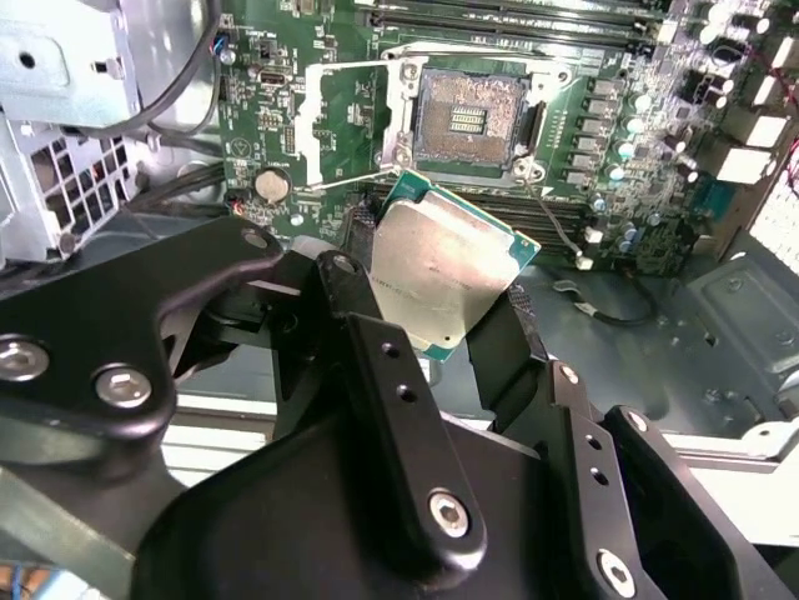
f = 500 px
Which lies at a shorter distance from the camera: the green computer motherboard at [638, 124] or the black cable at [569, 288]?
The green computer motherboard.

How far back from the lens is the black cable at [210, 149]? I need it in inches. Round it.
12 inches.

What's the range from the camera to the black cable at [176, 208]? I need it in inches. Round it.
13 inches.

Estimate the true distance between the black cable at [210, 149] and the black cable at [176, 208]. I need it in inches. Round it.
2 inches.

